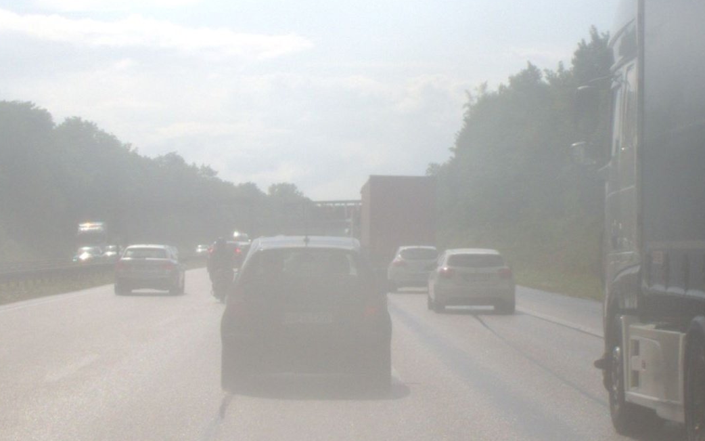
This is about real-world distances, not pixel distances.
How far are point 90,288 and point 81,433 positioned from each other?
175ft

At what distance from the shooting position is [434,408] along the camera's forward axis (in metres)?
21.4

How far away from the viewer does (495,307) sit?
5028 centimetres

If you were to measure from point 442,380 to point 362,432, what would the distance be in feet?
24.1

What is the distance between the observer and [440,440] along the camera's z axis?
18087 millimetres

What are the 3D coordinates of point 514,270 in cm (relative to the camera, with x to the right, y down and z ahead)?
(351, 108, 5023)

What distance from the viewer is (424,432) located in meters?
18.6

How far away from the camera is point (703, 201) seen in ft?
50.0

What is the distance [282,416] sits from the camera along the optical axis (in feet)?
66.7

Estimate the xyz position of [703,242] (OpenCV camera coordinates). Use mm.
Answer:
(2298, 143, 15198)

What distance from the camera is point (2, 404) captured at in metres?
21.5

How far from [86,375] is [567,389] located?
5.64 metres

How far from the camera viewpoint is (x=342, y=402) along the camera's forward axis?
2216 cm

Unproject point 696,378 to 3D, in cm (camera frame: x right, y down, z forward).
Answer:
(230, 105, 1549)

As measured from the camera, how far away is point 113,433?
18415 millimetres
